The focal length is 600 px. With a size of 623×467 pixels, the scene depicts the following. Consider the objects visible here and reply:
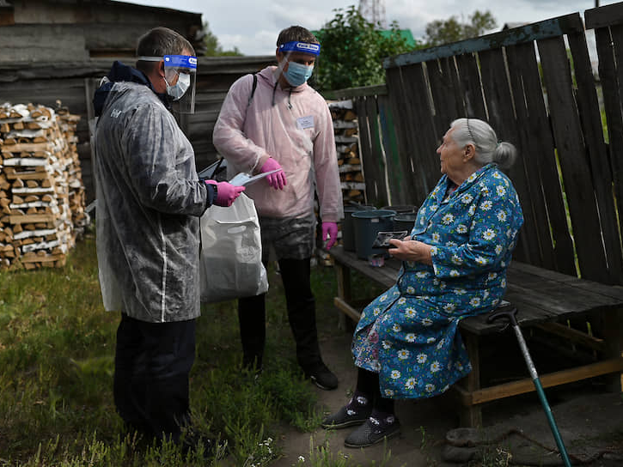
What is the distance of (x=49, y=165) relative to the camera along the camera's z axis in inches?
279

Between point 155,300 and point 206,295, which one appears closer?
point 155,300

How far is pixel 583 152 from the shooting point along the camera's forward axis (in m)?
3.66

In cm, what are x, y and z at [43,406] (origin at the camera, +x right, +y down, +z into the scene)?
(-163, 105, 364)

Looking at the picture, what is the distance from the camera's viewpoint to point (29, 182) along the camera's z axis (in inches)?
272

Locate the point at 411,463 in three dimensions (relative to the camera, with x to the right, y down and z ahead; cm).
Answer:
(51, 118, 307)

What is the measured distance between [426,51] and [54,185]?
461cm

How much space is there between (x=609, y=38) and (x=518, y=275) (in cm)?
152

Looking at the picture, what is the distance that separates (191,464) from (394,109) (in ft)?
13.0

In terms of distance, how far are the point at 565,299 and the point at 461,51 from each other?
7.08 feet

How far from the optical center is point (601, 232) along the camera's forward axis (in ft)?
12.0

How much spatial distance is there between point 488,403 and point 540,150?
1674 mm

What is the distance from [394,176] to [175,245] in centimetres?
385

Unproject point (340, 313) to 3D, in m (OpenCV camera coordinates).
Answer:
(0.25, 0.70, 5.19)

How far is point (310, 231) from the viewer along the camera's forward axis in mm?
3973

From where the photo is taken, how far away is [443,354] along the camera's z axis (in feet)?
10.4

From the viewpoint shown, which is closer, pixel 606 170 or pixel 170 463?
pixel 170 463

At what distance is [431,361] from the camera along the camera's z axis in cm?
316

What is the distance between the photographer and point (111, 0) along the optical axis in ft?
40.2

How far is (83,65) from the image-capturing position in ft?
29.6
